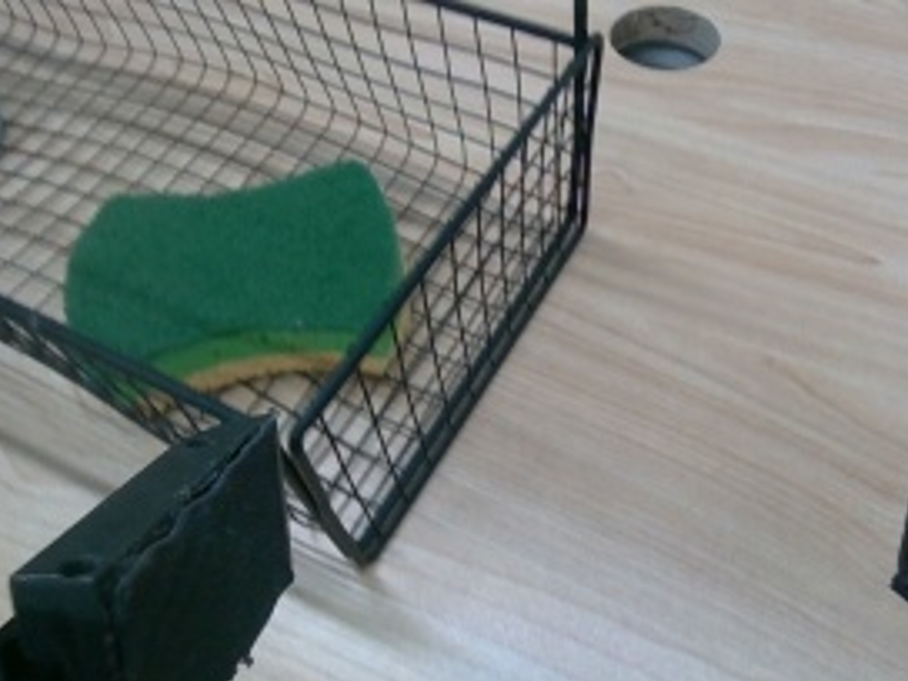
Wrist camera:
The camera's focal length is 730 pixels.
Would turning the camera right reduce the error in centring the green-topped sponge?
Answer: no
Which side edge, right or left, would the basket at pixel (188, 95) leave the frame through if it took the longest horizontal path out?
Answer: right
Turning the camera which way, right or left, would succeed in moving the basket at pixel (188, 95) toward the centre of the frame?
Answer: left
To push the green-topped sponge off the farther of the photo's left and right edges, which side of it do I poke, left or right?
Answer: left
